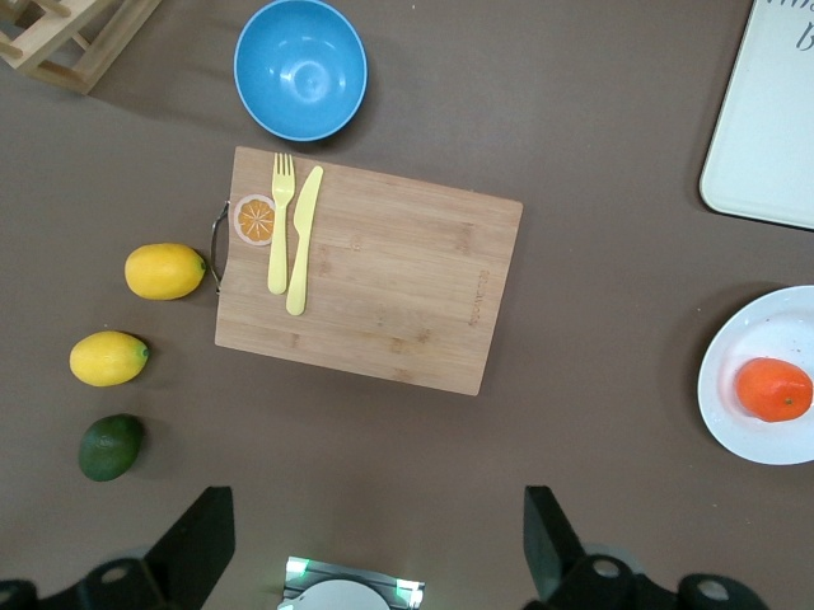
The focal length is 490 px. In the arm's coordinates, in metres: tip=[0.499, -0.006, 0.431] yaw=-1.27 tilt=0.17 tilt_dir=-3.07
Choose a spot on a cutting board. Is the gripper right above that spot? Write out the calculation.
Cutting board: at (411, 254)
Where the gripper would land: (415, 271)
Error right in the image: about -0.005 m
Error up in the image: about 0.019 m
Image right, in the arm's axes = (cos(yaw), sin(yaw)) = (cos(-1.27), sin(-1.27)) = (0.296, -0.955)
Image up, in the arm's axes = (-sin(yaw), cos(yaw)) = (0.955, 0.296)
Move = error right * image right + error up * image up = -0.005 * (0.296, -0.955) + 0.019 * (0.955, 0.296) = (0.017, 0.010) m
Target = tip + move = (0.499, -0.006) + (0.017, 0.010) = (0.516, 0.004) m
Length of the move = sqrt(0.017^2 + 0.010^2) = 0.01972 m
Lined up (within 0.02 m)? 0.01972 < 0.02, so yes
